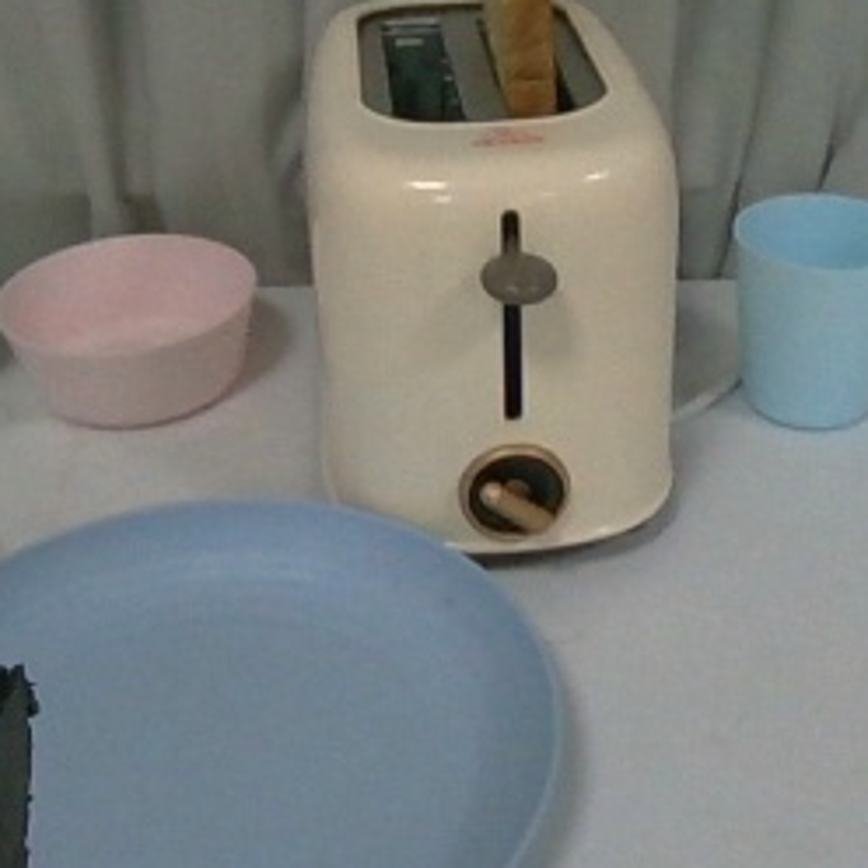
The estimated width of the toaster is 12 centimeters.
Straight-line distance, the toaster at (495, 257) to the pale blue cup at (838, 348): 19 centimeters.
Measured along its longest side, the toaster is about 19 centimeters.
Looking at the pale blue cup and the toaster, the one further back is the pale blue cup.
